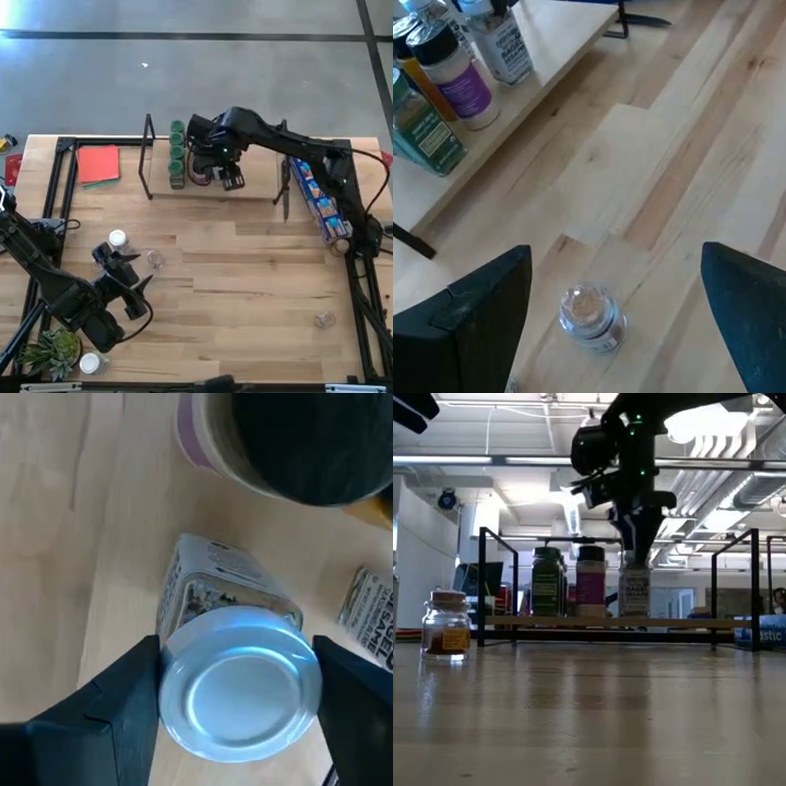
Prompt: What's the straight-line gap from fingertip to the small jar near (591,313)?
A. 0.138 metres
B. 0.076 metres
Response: A

